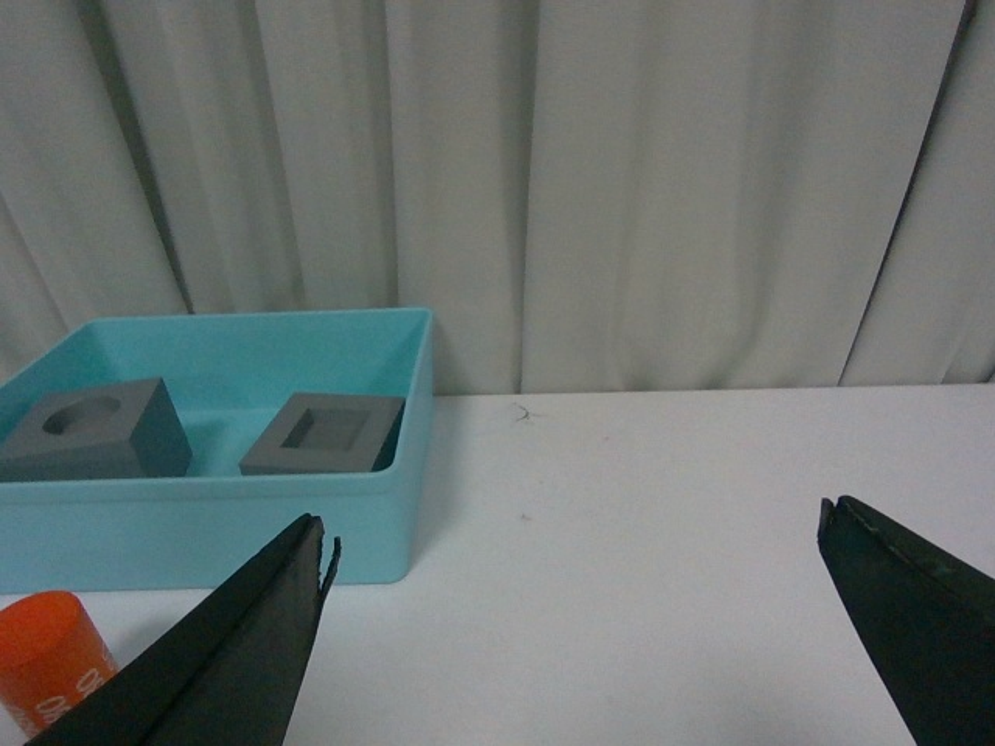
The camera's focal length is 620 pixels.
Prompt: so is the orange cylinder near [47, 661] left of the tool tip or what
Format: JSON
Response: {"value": true}

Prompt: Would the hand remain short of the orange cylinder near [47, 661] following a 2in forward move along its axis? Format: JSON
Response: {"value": true}

